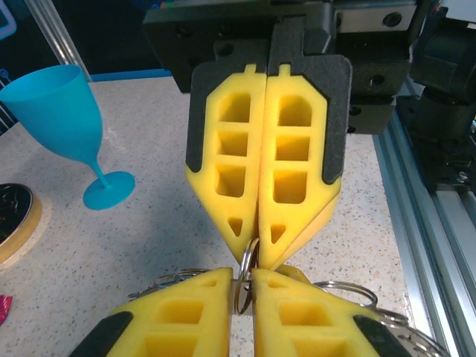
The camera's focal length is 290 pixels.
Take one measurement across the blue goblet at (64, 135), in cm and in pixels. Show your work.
Physical size ≈ 18.2 cm
Edges: (34, 71), (100, 209)
Apparent size = √((100 - 34)² + (209 - 71)²) = 153 px
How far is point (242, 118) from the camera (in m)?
0.104
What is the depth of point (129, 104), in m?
0.600
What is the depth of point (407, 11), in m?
0.098
